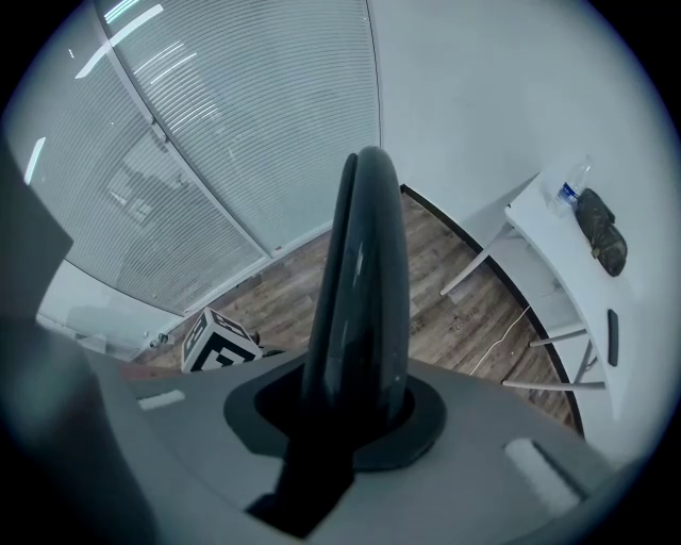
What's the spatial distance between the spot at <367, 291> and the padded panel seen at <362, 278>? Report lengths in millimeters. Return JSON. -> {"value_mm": 6}
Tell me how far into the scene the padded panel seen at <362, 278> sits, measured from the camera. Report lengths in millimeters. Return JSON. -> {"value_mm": 66}
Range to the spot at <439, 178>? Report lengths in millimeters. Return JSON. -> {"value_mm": 982}
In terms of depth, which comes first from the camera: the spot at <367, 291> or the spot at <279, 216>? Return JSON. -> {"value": "spot at <367, 291>"}
